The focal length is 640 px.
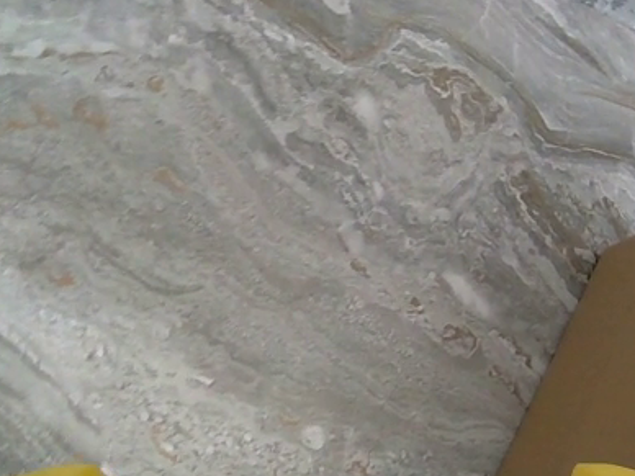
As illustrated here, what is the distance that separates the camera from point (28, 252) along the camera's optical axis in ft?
0.807

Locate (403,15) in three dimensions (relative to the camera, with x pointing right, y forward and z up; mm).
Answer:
(51, 381, 131)

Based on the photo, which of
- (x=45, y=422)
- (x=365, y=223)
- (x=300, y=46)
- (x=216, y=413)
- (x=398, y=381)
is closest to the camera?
(x=45, y=422)

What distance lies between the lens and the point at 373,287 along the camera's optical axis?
0.308 meters

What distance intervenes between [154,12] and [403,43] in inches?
5.62

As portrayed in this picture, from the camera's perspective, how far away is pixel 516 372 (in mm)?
328

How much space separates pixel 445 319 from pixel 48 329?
0.183 metres

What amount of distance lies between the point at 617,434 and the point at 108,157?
236 mm

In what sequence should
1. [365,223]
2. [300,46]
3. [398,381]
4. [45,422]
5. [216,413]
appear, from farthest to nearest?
1. [300,46]
2. [365,223]
3. [398,381]
4. [216,413]
5. [45,422]

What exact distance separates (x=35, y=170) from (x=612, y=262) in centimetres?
30.2

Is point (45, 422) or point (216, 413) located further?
point (216, 413)

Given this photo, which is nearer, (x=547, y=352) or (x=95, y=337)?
(x=95, y=337)

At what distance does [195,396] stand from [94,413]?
0.039 meters

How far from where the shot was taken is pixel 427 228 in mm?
335

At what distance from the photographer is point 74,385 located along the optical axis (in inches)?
9.32

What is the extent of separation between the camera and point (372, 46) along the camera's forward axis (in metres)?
0.362

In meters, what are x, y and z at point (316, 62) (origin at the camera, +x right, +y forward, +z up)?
(0.000, 0.340, 0.092)

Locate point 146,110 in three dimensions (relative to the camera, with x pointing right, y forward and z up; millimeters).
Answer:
(-76, 288, 57)

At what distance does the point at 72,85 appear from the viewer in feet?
0.909

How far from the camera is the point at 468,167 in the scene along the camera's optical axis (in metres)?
0.362

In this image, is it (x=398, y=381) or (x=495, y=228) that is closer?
(x=398, y=381)

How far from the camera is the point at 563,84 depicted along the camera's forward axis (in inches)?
16.78

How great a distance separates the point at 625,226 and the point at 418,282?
17.2cm
